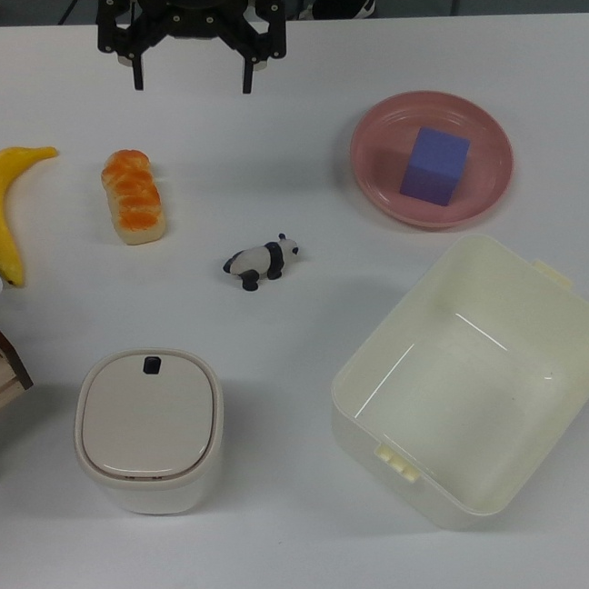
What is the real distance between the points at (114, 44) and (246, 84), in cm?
11.5
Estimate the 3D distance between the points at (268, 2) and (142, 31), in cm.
10.3
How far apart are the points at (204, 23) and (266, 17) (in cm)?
4.8
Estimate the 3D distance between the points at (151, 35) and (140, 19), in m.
0.024
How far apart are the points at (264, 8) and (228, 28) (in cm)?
3.2
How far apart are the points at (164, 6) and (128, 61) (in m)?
0.070
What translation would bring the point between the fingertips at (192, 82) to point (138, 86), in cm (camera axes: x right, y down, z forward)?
-4.4, 0.8, -1.4
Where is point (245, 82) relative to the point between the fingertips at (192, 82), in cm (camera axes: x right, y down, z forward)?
4.7, 0.4, -1.2
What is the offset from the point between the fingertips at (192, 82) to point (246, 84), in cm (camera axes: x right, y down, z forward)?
4.8, 0.5, -1.1
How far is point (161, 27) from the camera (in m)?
0.623
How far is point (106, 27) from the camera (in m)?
0.627
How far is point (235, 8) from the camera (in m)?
0.617
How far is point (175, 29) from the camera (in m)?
0.622
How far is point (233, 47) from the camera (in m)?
0.644
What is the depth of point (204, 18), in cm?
61.3
